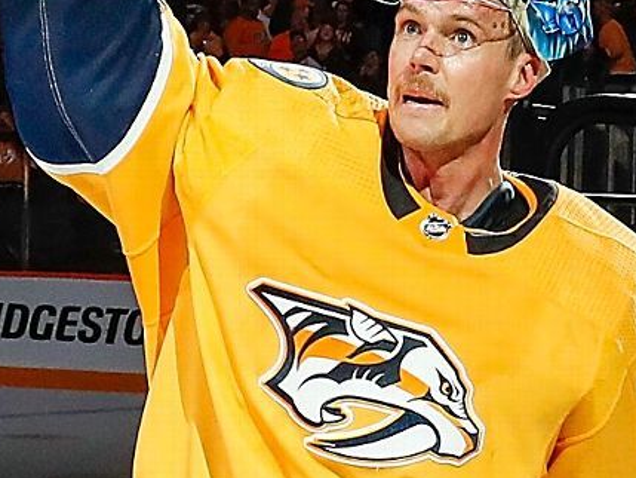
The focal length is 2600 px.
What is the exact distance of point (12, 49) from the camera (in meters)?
2.39

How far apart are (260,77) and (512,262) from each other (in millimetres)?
304

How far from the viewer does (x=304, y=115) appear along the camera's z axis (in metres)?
2.51

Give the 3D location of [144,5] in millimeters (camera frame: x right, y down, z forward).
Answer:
(-161, -216, 2402)

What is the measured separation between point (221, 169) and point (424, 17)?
0.25 meters

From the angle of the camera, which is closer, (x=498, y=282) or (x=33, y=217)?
(x=498, y=282)

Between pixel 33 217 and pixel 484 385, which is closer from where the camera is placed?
pixel 484 385

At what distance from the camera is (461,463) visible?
244 cm

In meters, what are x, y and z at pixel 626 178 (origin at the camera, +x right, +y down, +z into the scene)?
(0.93, -0.18, 7.80)

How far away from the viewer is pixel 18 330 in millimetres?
16143

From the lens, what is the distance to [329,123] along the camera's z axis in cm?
250

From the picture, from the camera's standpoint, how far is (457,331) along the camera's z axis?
245 centimetres

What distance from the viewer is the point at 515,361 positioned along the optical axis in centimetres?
245

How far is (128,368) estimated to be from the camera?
1587cm

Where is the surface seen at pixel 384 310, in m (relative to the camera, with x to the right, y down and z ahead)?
(0.06, 0.07, 2.45)

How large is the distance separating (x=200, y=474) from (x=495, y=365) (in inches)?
11.9

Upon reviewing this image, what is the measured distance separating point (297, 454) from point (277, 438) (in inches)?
1.0

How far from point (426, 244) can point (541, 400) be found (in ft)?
0.60

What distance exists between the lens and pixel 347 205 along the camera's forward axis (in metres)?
2.47

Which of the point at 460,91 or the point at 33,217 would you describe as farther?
the point at 33,217

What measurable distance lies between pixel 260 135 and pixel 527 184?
0.30 meters
